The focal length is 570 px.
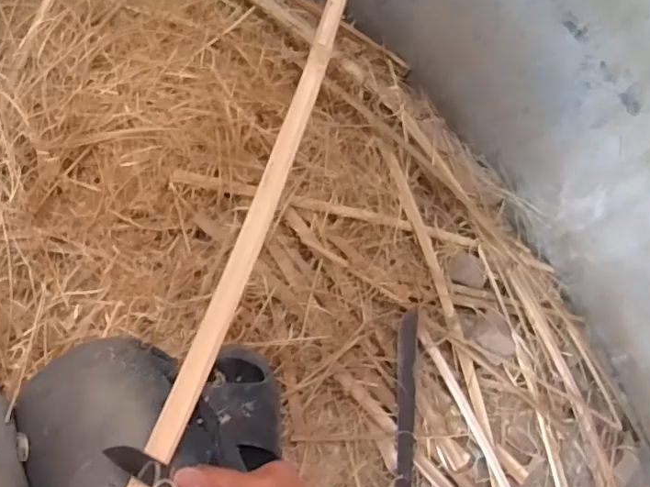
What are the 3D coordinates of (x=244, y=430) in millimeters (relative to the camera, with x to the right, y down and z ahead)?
(-102, 252, 738)

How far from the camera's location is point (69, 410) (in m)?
0.300

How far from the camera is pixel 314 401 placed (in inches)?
32.36

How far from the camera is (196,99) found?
34.11 inches

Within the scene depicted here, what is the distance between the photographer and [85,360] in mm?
331

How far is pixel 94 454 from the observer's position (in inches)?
11.46

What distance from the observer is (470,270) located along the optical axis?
983 millimetres

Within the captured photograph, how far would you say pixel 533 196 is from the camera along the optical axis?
1.047 meters

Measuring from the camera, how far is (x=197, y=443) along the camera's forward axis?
35.9 centimetres

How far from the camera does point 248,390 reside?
0.751 meters

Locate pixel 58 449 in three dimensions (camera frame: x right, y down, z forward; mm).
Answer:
(-154, 123, 294)

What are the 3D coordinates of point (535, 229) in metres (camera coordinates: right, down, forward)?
(0.427, -0.039, 1.079)
